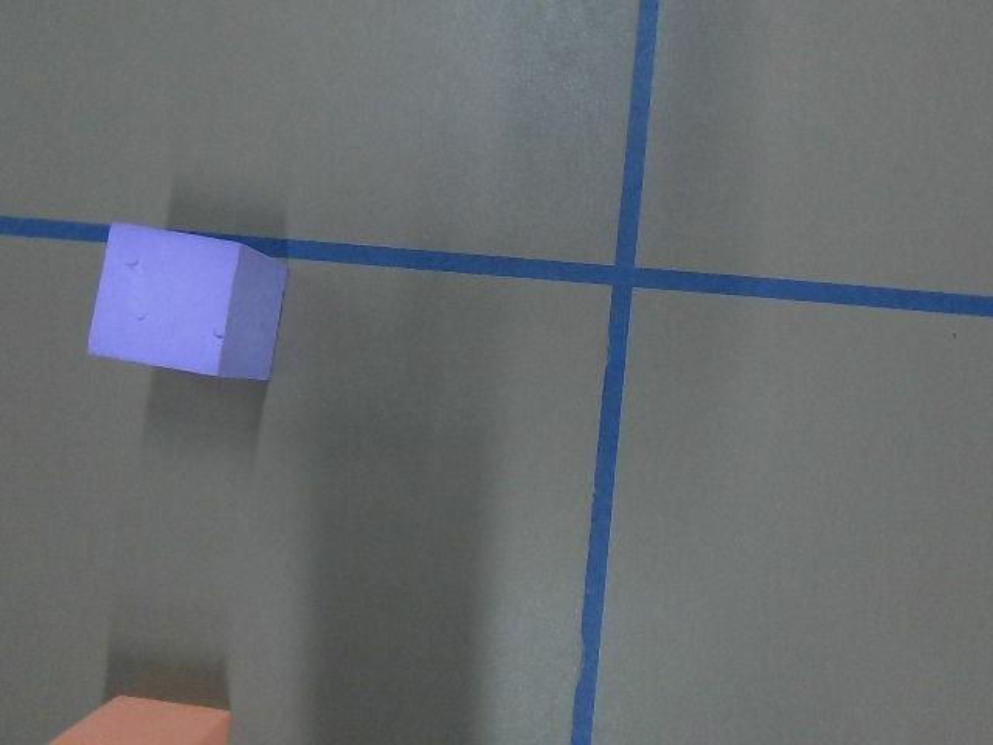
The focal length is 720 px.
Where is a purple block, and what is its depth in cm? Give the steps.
Pixel: (182, 303)
Opposite edges: (177, 369), (200, 236)
Size in the image = sqrt((200 - 177)^2 + (369 - 236)^2) = 135 px
Real size ≈ 6.0 cm
Distance from the camera = focal length * real size / size in the image = 720 * 6.0 / 135 = 32.0 cm
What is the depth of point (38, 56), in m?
0.391
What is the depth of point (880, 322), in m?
0.360
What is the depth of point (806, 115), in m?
0.366
